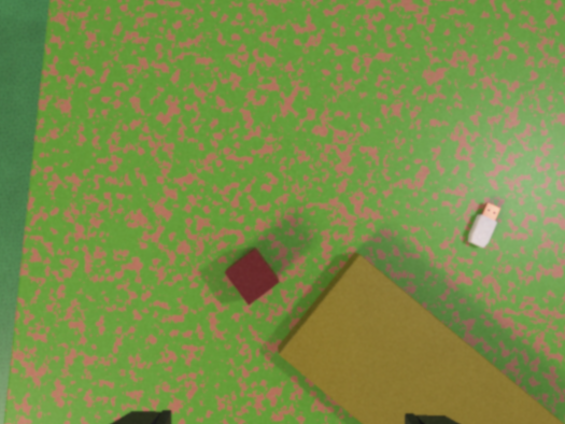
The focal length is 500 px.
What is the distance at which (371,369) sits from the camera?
1.329 ft

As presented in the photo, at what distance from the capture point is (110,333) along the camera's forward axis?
0.420 metres

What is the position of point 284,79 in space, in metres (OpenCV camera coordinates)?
(0.002, -0.115, 0.428)

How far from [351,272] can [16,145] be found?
878mm

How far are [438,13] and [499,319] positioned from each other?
27.0cm

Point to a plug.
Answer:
(483,225)

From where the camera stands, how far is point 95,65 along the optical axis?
0.421m

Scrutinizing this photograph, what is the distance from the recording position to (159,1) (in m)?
0.424

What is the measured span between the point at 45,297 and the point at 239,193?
7.20 inches

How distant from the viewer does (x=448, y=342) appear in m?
0.408

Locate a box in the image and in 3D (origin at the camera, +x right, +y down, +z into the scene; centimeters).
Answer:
(408,366), at (10.1, 12.3, 40.6)

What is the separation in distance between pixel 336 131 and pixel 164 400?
26.9cm

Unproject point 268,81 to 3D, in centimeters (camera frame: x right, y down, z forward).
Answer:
(-1.2, -11.3, 42.8)

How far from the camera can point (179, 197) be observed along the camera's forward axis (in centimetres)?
42.4

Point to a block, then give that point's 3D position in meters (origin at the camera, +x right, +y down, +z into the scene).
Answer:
(252, 276), at (-0.023, 0.050, 0.392)

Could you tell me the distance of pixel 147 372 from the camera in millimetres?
422

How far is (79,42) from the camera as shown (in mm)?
421
